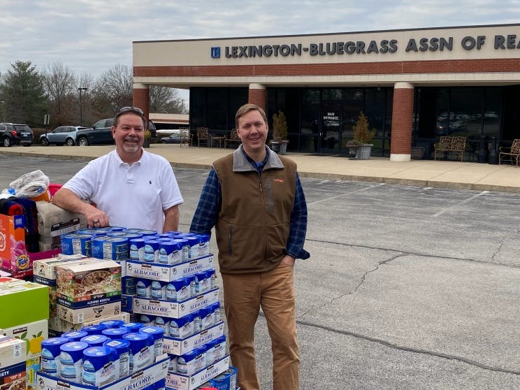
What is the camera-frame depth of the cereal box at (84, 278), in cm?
321.5
